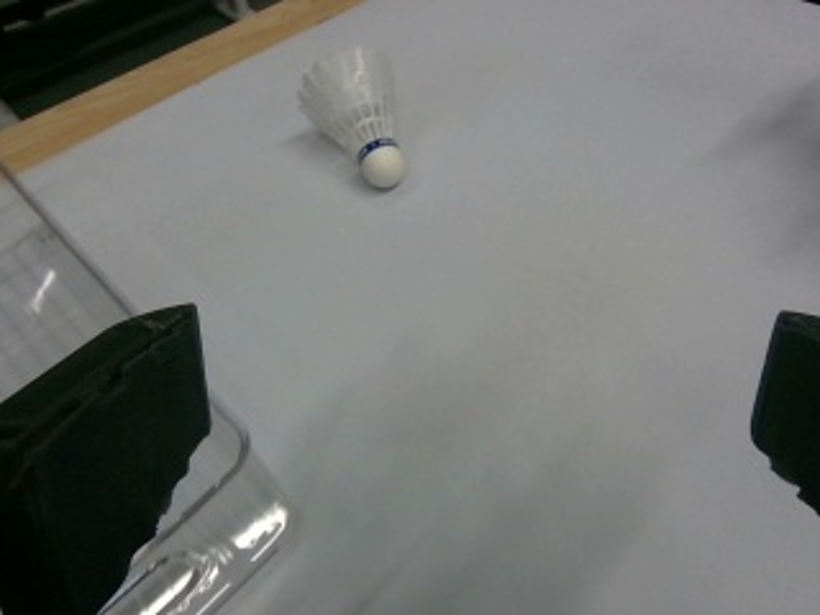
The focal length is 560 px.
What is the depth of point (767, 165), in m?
0.34
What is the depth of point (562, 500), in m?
0.23
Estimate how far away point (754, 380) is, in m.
0.26
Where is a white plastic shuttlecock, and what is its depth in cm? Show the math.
Position in the image: (347, 93)
Opposite edges: (315, 125), (394, 115)
Size in the image = √((394 - 315)² + (125 - 115)²) = 80 px
Actual size ≈ 4.9 cm
Depth = focal length × actual size / size in the image = 560 × 4.9 / 80 = 34.3 cm
